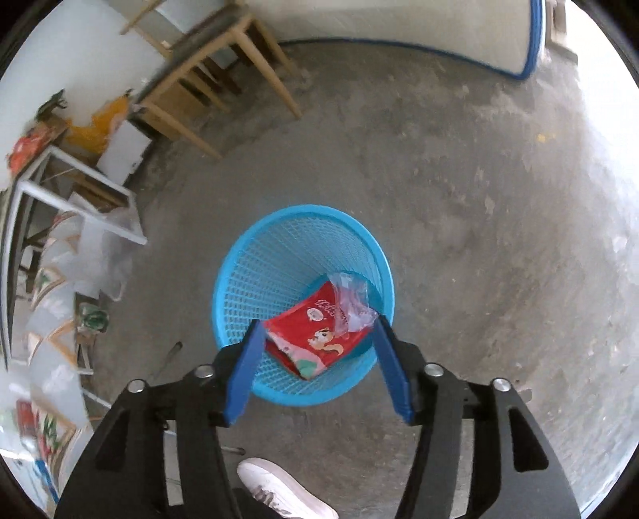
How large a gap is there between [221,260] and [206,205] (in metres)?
0.240

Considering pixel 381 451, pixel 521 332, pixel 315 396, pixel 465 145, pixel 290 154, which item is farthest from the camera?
pixel 290 154

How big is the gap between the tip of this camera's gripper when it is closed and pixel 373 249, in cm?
14.7

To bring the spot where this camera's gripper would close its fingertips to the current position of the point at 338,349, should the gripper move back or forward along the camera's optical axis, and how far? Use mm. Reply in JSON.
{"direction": "forward", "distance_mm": 255}

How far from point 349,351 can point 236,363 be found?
330 mm

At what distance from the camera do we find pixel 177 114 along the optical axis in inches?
39.63

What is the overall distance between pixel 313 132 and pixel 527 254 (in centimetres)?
63.2

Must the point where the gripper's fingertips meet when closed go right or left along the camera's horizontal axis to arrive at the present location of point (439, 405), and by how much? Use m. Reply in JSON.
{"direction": "right", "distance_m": 0.035}

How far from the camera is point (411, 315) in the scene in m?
0.414

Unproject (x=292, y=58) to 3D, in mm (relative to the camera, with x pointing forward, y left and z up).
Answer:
(887, 119, 1010)

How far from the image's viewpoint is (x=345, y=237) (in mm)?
333

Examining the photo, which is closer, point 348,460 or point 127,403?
point 127,403

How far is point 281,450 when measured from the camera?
16.86 inches

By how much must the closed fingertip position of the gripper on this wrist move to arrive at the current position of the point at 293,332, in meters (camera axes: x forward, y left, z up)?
(0.276, 0.041, -0.080)

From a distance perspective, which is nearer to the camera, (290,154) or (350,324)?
(350,324)

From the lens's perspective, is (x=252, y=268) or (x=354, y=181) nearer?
(x=252, y=268)

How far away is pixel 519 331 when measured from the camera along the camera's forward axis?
12.42 inches

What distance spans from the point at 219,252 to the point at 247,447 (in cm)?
53.4

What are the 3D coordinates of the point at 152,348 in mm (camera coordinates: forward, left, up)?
(708, 595, -307)

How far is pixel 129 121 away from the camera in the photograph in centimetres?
102.7

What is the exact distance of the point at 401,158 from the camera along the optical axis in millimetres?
508

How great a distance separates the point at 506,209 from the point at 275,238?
0.448m

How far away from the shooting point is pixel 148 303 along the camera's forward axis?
2.557 feet

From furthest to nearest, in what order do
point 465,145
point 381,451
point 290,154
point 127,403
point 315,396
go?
point 290,154, point 465,145, point 381,451, point 315,396, point 127,403

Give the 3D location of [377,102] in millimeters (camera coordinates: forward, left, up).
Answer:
(587, -175, 467)

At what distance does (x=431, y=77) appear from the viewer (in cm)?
53.8

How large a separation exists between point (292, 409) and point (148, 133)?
1733 millimetres
